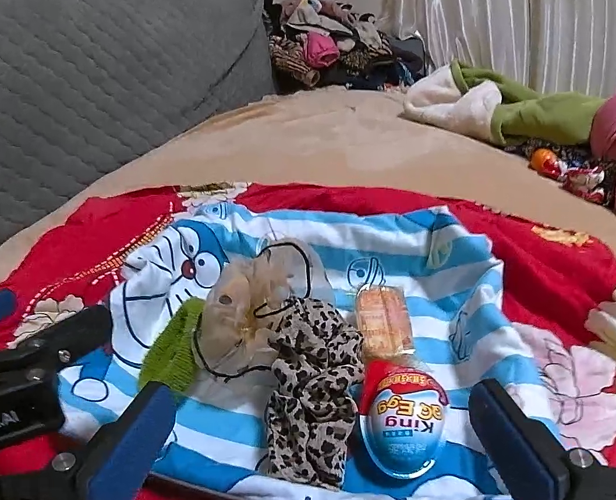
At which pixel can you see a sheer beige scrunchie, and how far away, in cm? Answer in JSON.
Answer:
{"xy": [240, 316], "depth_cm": 22.3}

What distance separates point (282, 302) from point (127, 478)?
171mm

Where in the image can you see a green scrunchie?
(170, 345)

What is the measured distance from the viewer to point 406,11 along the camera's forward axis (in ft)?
6.39

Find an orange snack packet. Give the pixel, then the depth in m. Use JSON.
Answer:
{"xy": [380, 322], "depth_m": 0.246}

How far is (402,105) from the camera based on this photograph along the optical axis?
1.14 meters

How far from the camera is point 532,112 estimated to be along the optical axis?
634mm

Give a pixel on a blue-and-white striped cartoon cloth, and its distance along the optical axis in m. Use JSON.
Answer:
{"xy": [444, 281], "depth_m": 0.284}

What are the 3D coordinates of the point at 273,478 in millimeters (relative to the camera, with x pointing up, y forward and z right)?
(-114, 153, -19)

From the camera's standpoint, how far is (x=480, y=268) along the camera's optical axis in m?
0.26

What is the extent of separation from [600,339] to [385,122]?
80.6 cm

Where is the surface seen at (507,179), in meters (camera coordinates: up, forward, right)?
(0.132, 0.558, 0.352)

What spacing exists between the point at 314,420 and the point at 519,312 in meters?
0.21

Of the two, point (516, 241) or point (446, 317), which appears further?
point (516, 241)

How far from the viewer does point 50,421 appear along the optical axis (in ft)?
0.29

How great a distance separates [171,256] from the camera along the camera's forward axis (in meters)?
0.33

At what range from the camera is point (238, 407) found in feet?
0.74

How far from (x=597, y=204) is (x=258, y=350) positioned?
62.1 cm

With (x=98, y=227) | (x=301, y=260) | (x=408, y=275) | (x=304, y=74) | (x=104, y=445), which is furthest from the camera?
(x=304, y=74)

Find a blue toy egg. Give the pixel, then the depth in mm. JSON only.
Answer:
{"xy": [403, 426], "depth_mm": 163}

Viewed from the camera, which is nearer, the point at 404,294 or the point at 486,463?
the point at 486,463

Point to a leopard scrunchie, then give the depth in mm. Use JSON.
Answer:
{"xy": [310, 397], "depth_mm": 179}

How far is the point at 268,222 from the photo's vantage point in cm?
34.1
